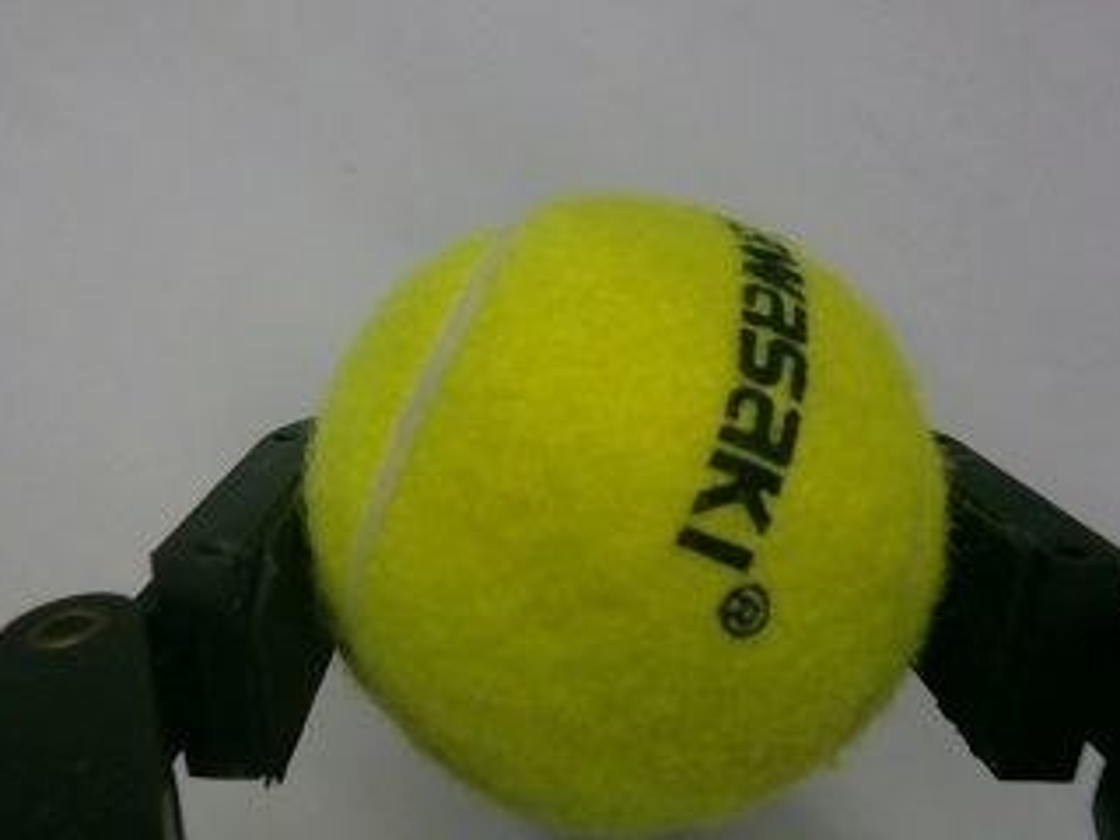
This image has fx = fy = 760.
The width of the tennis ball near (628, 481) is 5.9 centimeters.
